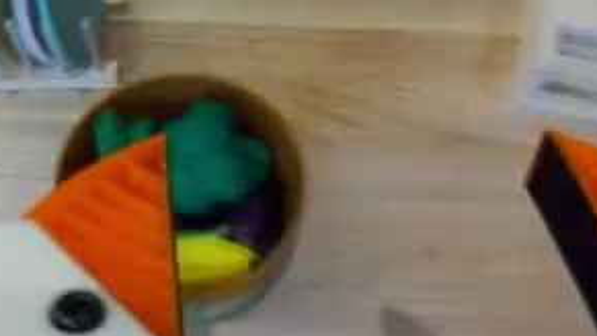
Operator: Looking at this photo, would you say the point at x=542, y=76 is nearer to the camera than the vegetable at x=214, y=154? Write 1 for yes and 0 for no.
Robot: 0
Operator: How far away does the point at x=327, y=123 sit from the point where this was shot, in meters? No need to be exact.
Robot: It's 0.54 meters away.
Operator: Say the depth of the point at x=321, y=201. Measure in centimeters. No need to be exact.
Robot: Around 51 centimeters.
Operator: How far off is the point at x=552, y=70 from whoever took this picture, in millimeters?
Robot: 539 millimeters.
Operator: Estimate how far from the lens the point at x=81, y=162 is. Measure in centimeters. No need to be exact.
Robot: 42 centimeters, roughly.
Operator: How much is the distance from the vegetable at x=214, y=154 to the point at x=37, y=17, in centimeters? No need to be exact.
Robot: Roughly 17 centimeters.
